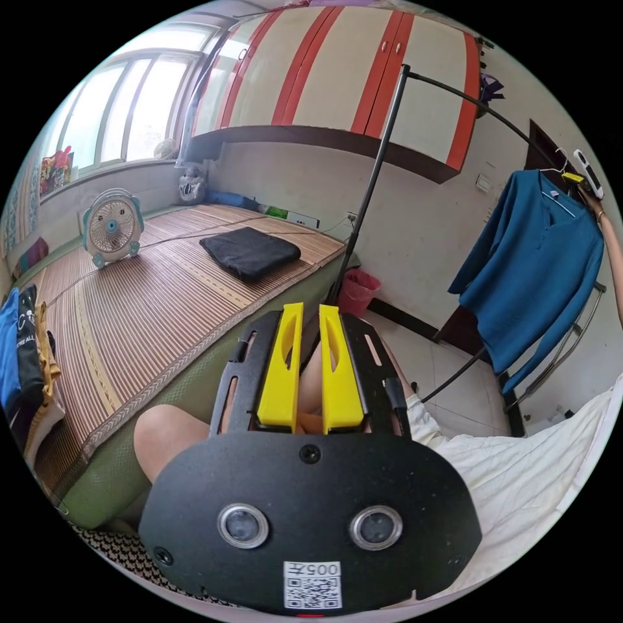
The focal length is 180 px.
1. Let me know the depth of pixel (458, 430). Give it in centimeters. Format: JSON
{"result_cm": 91.1}
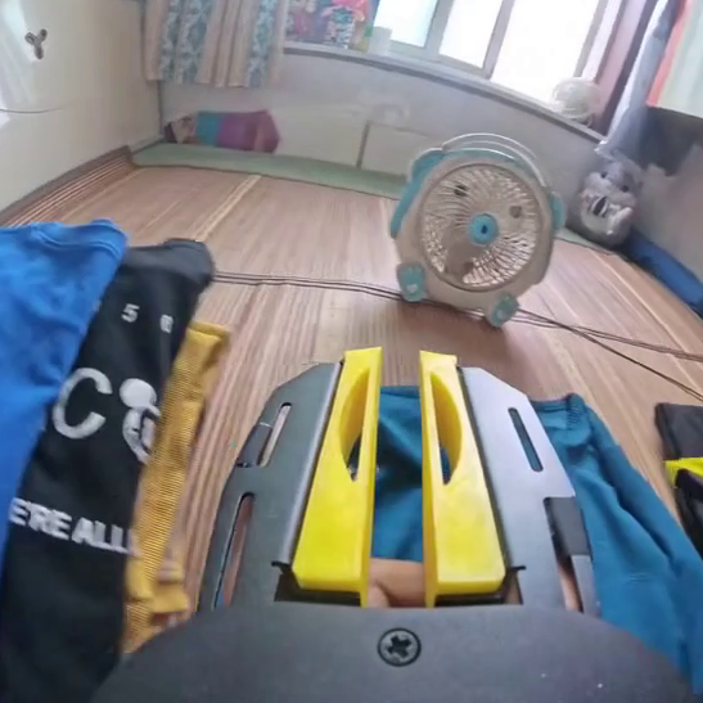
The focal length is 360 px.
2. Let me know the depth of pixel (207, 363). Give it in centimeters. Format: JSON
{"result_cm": 32.4}
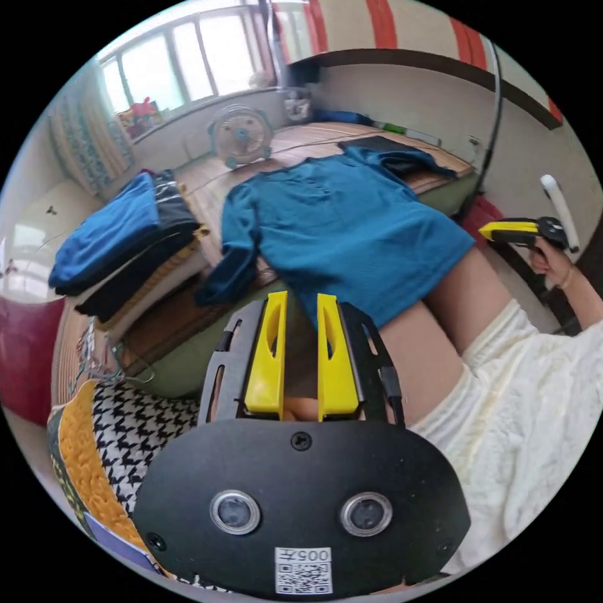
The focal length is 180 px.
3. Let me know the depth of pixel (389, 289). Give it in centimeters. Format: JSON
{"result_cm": 25.5}
